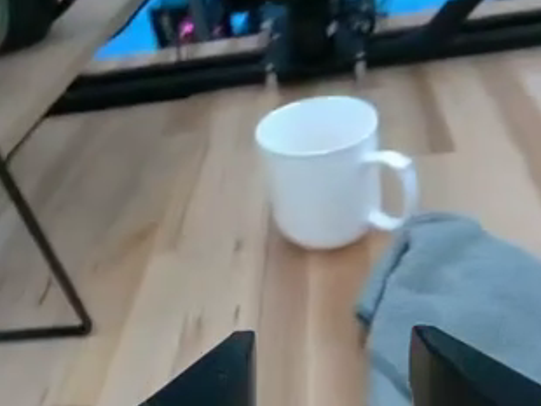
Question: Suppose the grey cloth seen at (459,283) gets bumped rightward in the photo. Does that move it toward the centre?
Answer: no

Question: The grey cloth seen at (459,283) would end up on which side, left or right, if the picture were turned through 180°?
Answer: left

